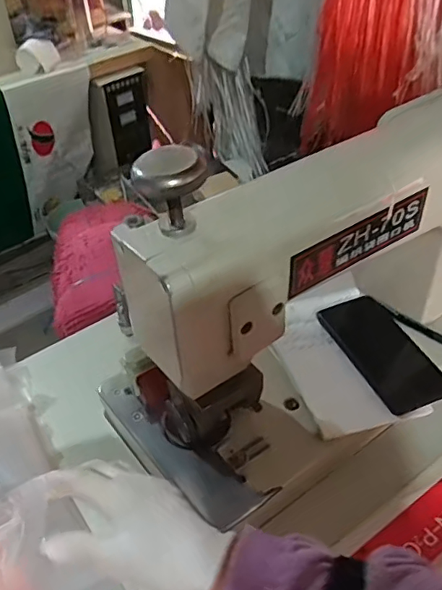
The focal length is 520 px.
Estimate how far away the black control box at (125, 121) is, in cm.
162.0
